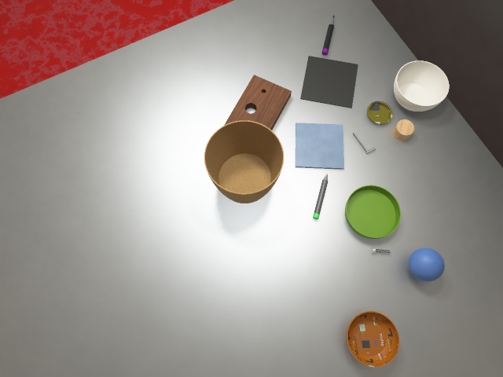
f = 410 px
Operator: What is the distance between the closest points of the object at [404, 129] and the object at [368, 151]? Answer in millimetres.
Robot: 48
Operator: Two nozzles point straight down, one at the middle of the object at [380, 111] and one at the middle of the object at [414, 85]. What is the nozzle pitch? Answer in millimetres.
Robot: 82
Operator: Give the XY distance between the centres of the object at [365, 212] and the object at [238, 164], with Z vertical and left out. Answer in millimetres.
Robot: 240
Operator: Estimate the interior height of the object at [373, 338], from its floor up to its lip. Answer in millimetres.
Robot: 23
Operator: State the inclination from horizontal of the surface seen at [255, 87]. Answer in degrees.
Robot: 0
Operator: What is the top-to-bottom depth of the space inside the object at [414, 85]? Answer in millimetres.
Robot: 49
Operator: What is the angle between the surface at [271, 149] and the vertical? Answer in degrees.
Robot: 9
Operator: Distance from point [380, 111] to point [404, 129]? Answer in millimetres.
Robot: 64
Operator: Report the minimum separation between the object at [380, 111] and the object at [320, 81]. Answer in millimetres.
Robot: 29
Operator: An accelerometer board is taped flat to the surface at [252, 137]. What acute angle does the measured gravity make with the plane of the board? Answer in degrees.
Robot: 9
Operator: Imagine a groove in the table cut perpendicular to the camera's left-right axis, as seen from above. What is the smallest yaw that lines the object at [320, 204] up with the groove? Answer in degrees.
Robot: 16
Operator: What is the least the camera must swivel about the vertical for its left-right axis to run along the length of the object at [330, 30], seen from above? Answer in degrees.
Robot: 75
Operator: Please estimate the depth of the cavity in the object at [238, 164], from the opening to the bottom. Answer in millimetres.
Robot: 102
